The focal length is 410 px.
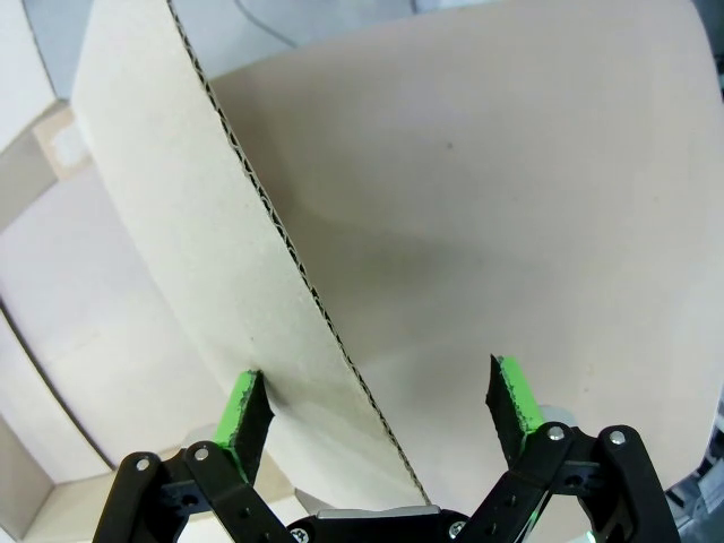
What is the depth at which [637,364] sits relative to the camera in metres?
0.335

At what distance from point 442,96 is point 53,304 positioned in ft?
1.145

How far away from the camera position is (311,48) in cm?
24.5

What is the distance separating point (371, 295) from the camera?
11.72 inches

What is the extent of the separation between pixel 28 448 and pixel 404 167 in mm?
486

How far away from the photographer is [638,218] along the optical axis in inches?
11.55

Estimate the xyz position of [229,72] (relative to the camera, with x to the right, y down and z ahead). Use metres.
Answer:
(-0.091, -0.141, 0.246)

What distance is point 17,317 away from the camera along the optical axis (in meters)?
0.280

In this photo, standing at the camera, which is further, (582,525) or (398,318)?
(582,525)

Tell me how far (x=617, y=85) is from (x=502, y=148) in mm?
122

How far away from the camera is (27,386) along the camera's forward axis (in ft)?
0.984

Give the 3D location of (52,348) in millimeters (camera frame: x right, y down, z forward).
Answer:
(-277, 61, 291)

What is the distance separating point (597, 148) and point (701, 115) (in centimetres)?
14.3

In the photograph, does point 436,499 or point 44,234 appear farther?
point 436,499

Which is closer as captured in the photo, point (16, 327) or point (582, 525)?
point (16, 327)

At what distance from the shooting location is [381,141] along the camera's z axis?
26.7cm

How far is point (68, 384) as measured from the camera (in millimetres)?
302

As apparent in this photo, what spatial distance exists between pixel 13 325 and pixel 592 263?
51.6cm

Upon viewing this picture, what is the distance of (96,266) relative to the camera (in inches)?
10.74

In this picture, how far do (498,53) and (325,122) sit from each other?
13.4 centimetres

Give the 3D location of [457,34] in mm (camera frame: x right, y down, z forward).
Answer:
(66, -171, 247)
